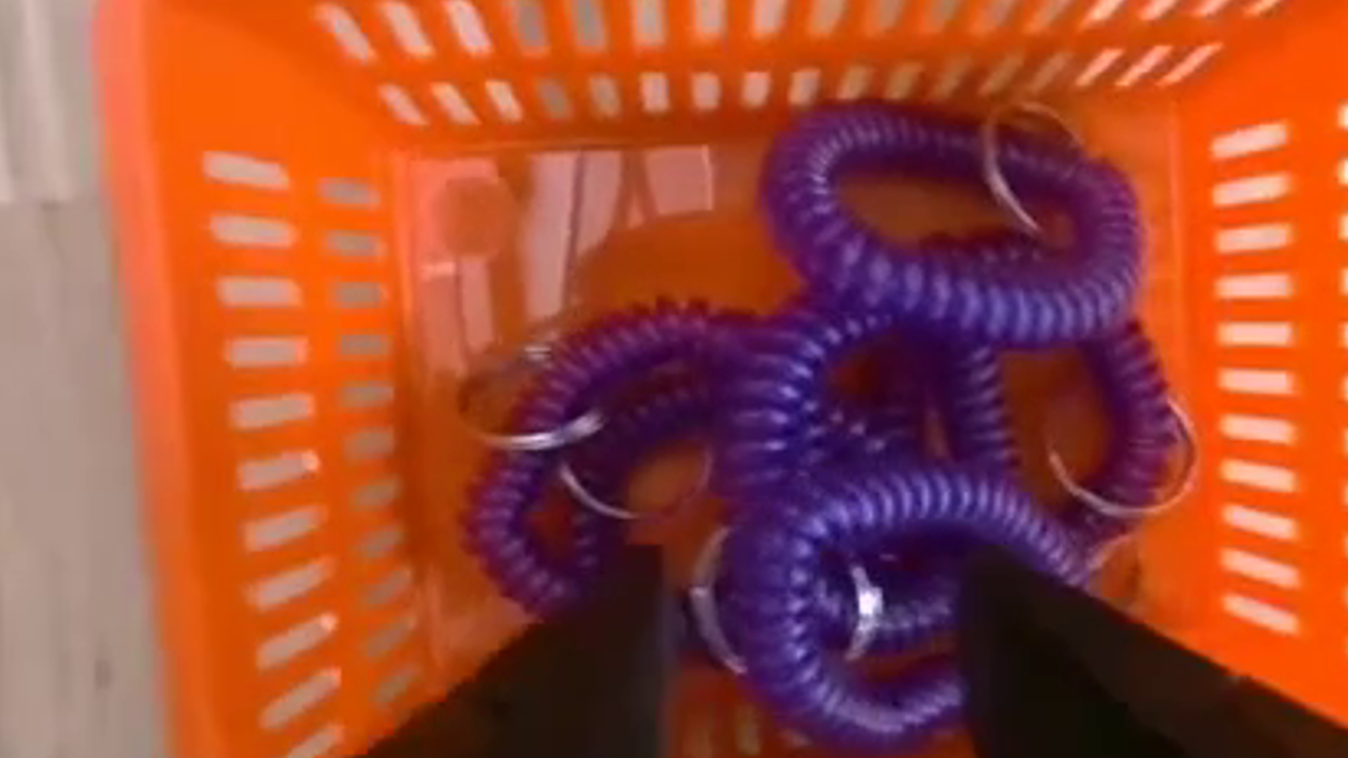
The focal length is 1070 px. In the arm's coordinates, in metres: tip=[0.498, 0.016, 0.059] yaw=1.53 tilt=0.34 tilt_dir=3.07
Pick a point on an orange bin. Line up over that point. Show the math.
Orange bin: at (182, 303)
Spot straight below the gripper: (801, 552)
Gap right in the picture ≈ -0.067 m
Gap up in the picture ≈ 0.029 m
Picture right, in the arm's axes = (cos(yaw), sin(yaw)) = (cos(1.53), sin(1.53)) = (0.041, 0.999)
Picture up, in the arm's axes = (-sin(yaw), cos(yaw)) = (-0.999, 0.041)
Move = gap right × picture right + gap up × picture up = -0.067 × (0.041, 0.999) + 0.029 × (-0.999, 0.041) = (-0.032, -0.066) m
Goal = tip + move = (0.498, 0.016) + (-0.032, -0.066) = (0.466, -0.050) m
Length of the move = √((-0.032)² + (-0.066)²) = 0.073 m
Lined up before the move (within 0.02 m)? 0.073 ≥ 0.02, so no
